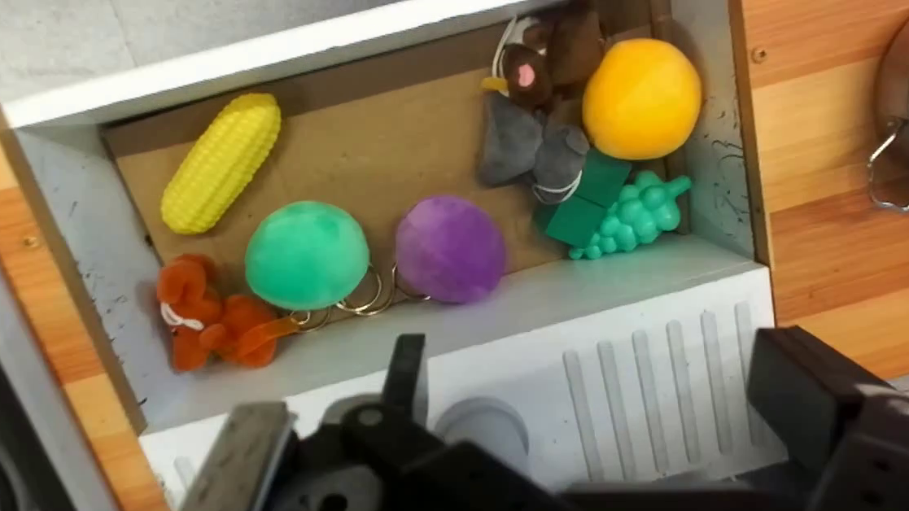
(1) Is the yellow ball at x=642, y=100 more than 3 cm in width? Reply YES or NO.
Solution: YES
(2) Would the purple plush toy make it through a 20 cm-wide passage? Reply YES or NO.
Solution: YES
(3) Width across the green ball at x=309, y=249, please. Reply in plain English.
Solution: Probably around 6.6 cm.
